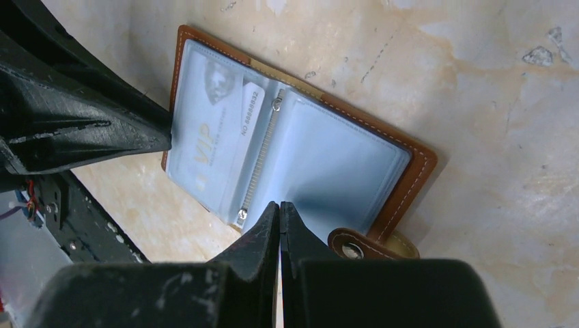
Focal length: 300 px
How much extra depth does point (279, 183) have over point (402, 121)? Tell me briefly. 0.034 m farther.
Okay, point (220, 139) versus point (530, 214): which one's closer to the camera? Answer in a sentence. Point (530, 214) is nearer.
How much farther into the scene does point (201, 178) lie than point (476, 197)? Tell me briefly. 0.077 m.
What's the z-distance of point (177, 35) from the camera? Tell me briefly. Maybe 0.182 m.
